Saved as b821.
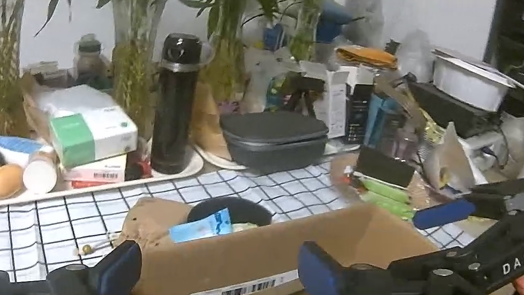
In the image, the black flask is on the left.
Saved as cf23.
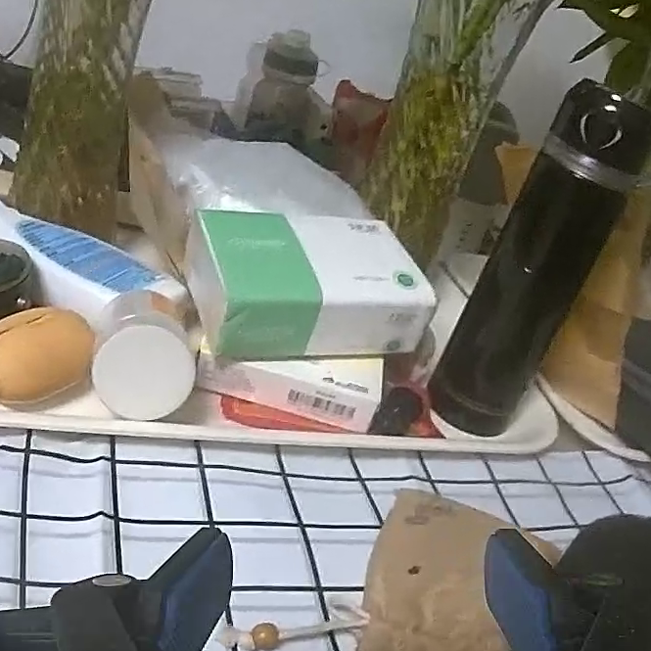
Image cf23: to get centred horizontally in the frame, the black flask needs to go left.
